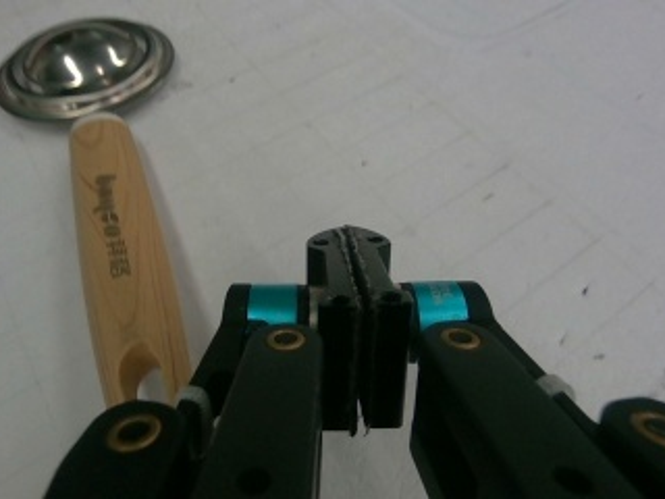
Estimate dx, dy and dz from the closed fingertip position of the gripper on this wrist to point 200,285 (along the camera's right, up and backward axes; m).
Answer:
(-0.040, -0.003, -0.021)

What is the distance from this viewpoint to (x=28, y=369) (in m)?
0.118

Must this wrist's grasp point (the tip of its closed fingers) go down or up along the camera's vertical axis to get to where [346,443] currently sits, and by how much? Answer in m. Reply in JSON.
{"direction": "down", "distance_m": 0.040}

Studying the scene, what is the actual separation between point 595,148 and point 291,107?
0.367 ft

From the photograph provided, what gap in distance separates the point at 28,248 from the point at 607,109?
8.43 inches

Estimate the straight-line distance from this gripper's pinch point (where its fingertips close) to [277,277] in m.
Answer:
0.029

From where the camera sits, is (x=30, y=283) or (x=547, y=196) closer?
(x=30, y=283)

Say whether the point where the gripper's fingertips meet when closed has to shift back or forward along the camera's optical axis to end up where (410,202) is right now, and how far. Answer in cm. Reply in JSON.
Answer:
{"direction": "forward", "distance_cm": 4.1}

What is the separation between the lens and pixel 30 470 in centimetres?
10.5

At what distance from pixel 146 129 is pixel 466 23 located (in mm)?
148

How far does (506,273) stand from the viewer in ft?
0.462

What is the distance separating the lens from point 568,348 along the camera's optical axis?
0.129m

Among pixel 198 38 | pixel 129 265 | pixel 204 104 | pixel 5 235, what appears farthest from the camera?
pixel 198 38

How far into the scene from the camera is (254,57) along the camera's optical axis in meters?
0.191

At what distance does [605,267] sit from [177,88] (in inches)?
6.54

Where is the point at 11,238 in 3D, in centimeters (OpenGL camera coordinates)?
(-10.5, 0.4, -13.9)

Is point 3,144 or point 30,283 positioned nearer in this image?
point 30,283

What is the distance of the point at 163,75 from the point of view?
182mm

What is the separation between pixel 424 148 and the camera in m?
0.167

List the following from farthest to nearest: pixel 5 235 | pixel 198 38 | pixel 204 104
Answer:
pixel 198 38, pixel 204 104, pixel 5 235

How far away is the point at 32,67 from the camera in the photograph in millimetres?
174

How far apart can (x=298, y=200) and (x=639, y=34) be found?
0.172m

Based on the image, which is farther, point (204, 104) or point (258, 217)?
point (204, 104)

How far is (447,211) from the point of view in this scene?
152 millimetres

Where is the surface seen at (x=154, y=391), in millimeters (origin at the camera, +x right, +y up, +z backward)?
(-40, -32, -99)

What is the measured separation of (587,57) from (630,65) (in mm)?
17

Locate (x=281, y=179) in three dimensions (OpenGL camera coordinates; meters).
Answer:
(-0.018, 0.024, -0.157)
